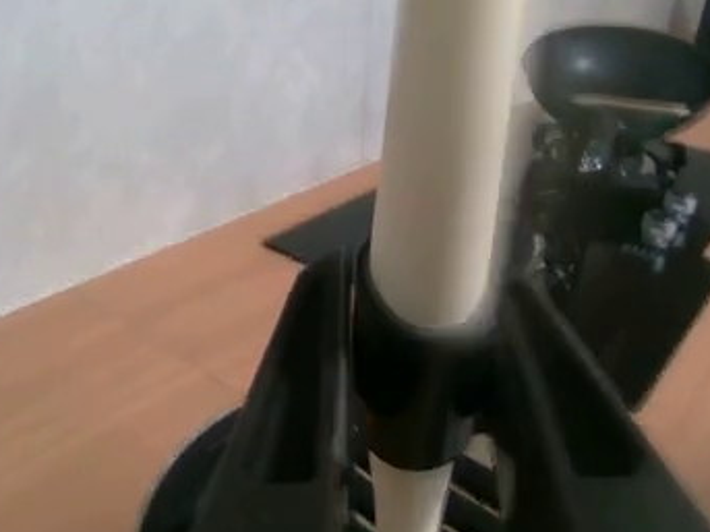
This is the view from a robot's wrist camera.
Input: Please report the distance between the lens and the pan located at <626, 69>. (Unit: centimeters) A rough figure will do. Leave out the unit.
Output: 101
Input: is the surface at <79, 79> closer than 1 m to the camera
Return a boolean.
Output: True
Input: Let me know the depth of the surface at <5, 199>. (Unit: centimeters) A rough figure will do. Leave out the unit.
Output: 61
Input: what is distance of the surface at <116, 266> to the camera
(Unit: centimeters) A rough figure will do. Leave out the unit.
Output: 71
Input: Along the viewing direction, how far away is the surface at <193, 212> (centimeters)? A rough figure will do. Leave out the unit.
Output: 74
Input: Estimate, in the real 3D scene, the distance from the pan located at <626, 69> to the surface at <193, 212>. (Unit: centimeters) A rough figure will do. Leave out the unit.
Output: 68
